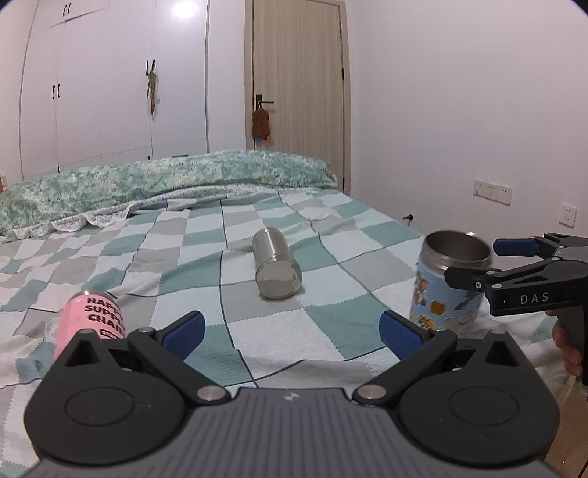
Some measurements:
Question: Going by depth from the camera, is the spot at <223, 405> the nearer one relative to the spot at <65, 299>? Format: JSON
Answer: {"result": true}

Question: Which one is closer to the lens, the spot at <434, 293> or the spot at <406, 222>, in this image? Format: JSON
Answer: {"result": "spot at <434, 293>"}

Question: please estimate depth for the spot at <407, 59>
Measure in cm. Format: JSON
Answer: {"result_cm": 143}

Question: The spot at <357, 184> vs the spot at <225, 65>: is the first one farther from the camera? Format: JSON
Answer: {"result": true}

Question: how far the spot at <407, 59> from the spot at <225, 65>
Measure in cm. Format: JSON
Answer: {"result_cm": 132}

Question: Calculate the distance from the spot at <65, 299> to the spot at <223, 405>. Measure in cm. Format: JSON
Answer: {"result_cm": 46}

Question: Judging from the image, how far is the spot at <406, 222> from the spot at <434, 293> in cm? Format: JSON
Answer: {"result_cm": 174}

